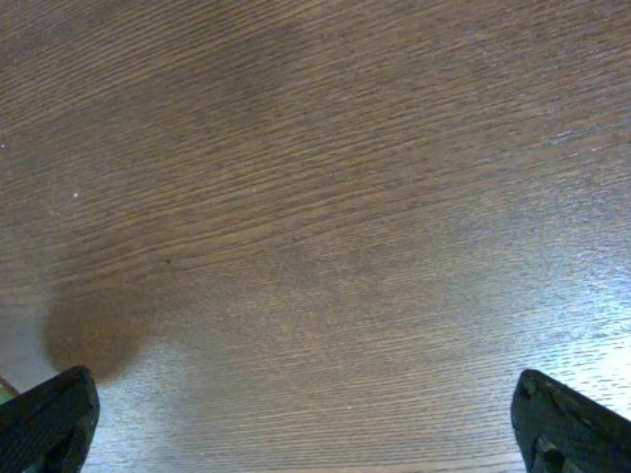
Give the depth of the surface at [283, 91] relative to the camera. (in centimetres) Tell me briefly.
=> Close to 21.0 cm.
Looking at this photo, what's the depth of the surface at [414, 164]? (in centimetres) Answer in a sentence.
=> Its depth is about 20.7 cm.
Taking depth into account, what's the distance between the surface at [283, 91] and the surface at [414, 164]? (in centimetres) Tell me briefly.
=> Estimated: 7.4 cm.
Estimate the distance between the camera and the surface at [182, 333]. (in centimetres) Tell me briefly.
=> Somewhere near 25.2 cm.
